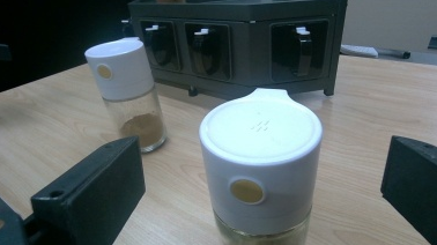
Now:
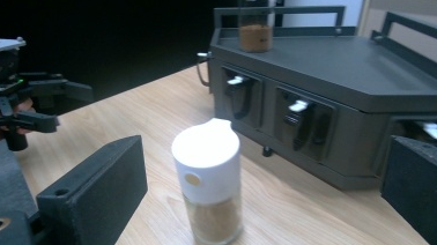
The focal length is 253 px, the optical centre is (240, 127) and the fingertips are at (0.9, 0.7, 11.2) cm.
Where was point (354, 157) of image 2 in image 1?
[252, 66]
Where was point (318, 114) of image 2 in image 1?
[222, 40]
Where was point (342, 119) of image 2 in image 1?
[235, 34]
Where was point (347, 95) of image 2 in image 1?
[234, 11]
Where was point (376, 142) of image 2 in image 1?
[264, 49]
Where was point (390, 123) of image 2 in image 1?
[270, 29]
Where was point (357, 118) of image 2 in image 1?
[245, 29]
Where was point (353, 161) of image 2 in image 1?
[252, 70]
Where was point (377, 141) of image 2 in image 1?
[264, 47]
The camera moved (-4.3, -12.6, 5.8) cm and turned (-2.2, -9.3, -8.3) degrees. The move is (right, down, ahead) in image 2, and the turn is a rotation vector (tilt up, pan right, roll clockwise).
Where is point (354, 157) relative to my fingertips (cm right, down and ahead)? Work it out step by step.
Match in image 1: (252, 66)
Lens distortion: small
Without the rotation = (252, 66) rotated by (2.2, 9.3, 8.3) degrees = (304, 60)
Shift in y = 60 − 157 = -97 px
Pixels from centre = 60 − 127 = -67 px
Depth = (focal length × move down − pixels from centre × move ahead) / shift = (253 × (-12.6) − (-67) × 5.8) / (-97) = (-3187.8 − (-388.6)) / (-97) = -2799.2 / (-97) = 28.9 cm
Right of the camera ≈ 13.2 cm
Down from the camera ≈ 3.5 cm
Offset = (right, down, depth) − fingertips = (13.2, 3.5, 28.9) − (0.9, 0.7, 11.2) = (12.3, 2.8, 17.7) cm
Would closing now pinch that exact spot? no
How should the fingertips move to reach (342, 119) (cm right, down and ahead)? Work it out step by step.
Match in image 1: (235, 34)
Lens distortion: small
Without the rotation = (235, 34) rotated by (2.2, 9.3, 8.3) degrees = (291, 25)
Shift in y = 25 − 119 = -94 px
Pixels from centre = 25 − 127 = -102 px
Depth = (focal length × move down − pixels from centre × move ahead) / shift = (253 × (-12.6) − (-102) × 5.8) / (-94) = (-3187.8 − (-591.6)) / (-94) = -2596.2 / (-94) = 27.6 cm
Right of the camera ≈ 11.3 cm
Down from the camera ≈ -0.8 cm
Offset = (right, down, depth) − fingertips = (11.3, -0.8, 27.6) − (0.9, 0.7, 11.2) = (10.4, -1.5, 16.4) cm
Would closing now pinch that exact spot? no
